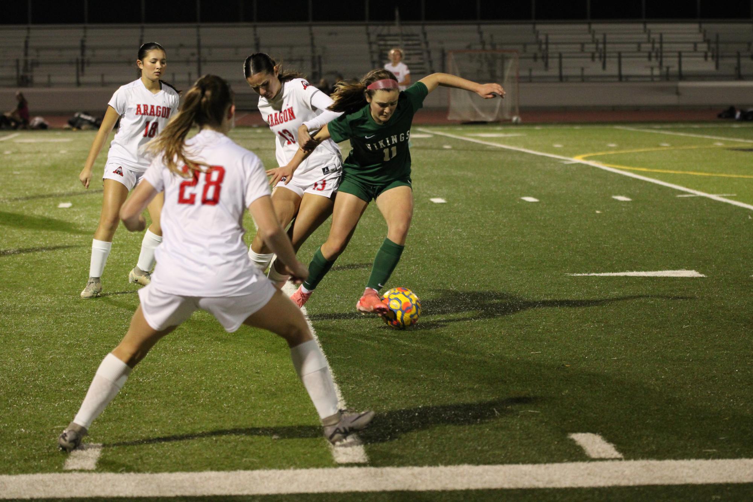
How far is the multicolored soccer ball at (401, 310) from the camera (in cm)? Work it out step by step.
Endpoints: (401, 287), (401, 328)
True size ~ 27.7 cm
Size in pixels = 328 - 287 = 41 px
Focal length ~ 1780 px
Distance = focal length * true size / size in pixels = 1780 * 27.7 / 41 = 1202.6 cm
